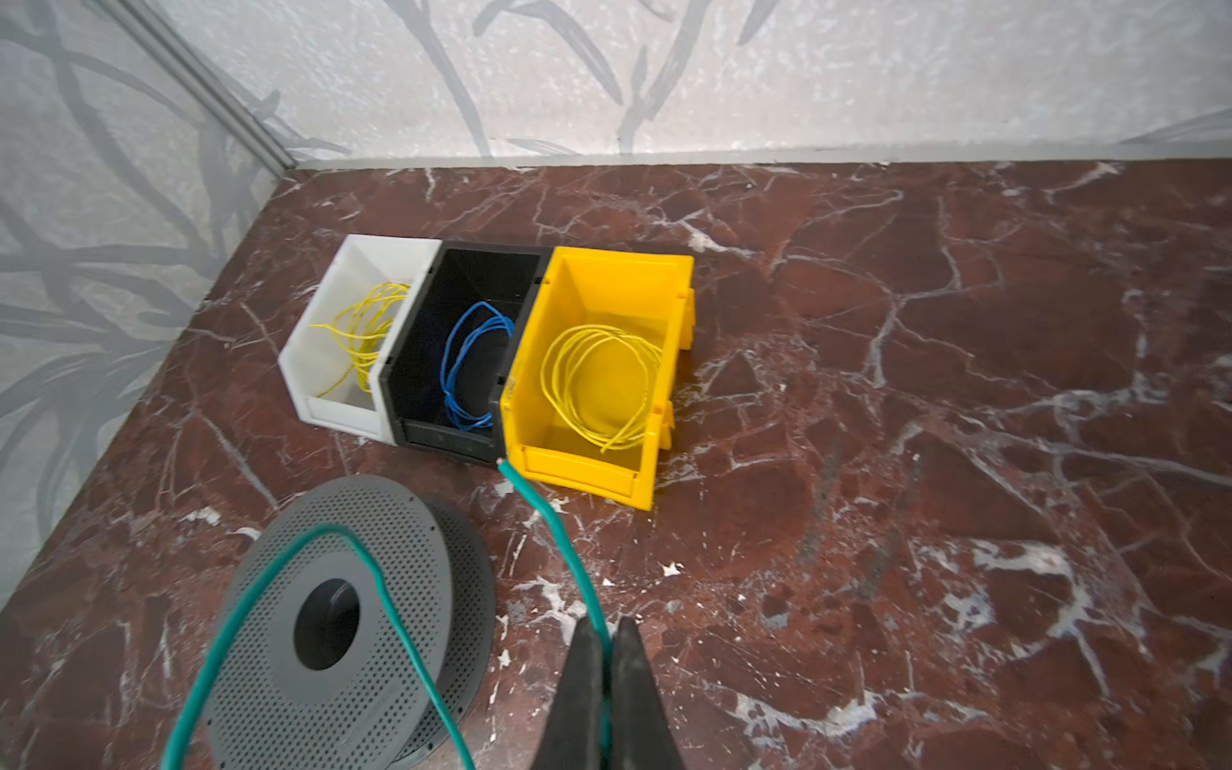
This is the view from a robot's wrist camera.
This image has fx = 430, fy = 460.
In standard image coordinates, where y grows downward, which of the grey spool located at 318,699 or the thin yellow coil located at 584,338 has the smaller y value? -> The thin yellow coil.
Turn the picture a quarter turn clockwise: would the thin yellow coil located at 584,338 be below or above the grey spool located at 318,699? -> Below.
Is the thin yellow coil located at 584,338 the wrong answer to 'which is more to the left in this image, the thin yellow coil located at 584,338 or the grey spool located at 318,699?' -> Yes.
